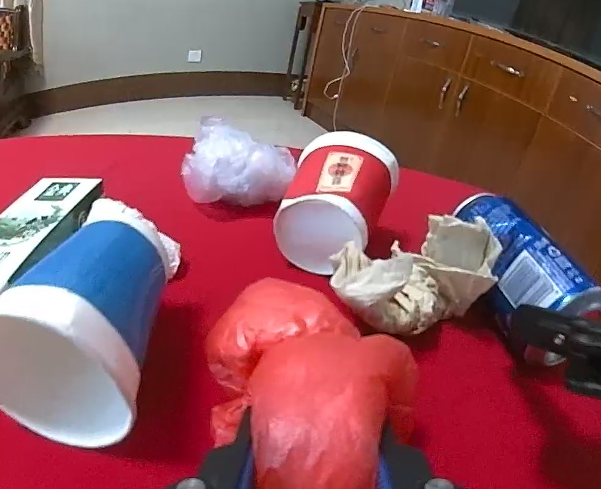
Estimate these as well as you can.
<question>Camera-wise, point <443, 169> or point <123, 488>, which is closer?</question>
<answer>point <123, 488></answer>
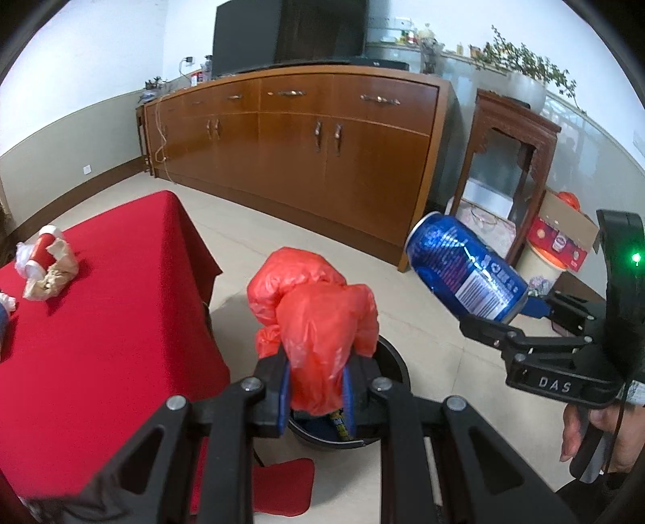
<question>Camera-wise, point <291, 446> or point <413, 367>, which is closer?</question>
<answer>point <291, 446></answer>
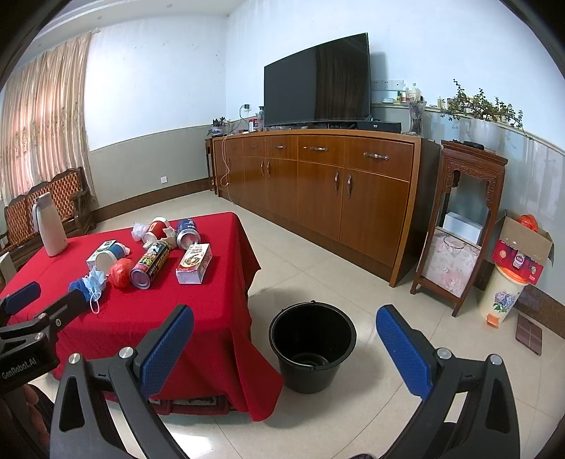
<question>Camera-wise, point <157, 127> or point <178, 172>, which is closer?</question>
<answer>point <157, 127></answer>
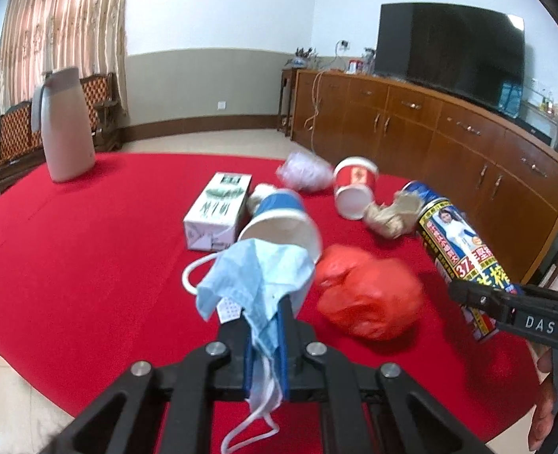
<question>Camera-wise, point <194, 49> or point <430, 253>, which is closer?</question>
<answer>point <430, 253></answer>
